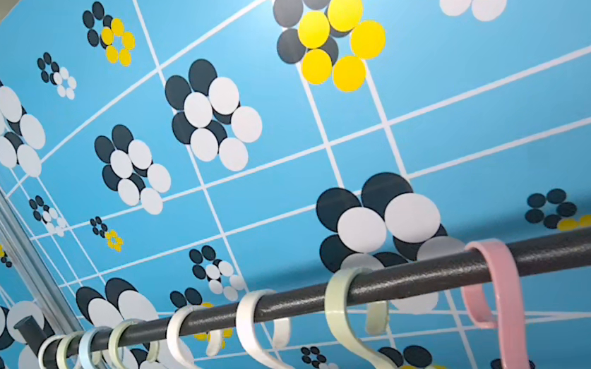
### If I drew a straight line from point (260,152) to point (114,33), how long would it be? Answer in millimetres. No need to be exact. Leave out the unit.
236

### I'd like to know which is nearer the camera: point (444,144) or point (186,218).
point (444,144)

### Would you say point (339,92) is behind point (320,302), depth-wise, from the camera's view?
yep

